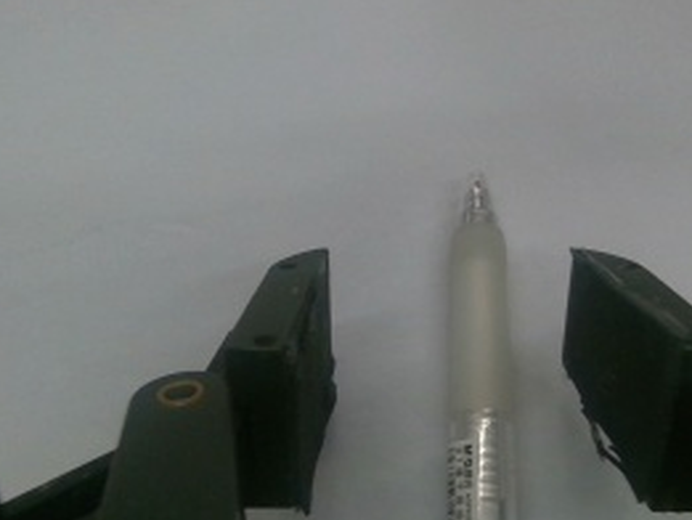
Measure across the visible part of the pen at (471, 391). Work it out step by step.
Physical size ≈ 1.1 cm
Opposite edges: (449, 391), (510, 391)
Apparent size = 510 - 449 = 61 px
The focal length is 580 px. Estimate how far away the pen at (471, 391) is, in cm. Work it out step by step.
Distance = focal length * physical size / apparent size = 580 * 1.1 / 61 = 10.5 cm
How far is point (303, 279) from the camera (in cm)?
8.6
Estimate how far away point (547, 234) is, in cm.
13.0
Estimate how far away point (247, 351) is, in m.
0.068
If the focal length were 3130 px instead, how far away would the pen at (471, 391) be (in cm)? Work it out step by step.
Distance = focal length * physical size / apparent size = 3130 * 1.1 / 61 = 56.4 cm
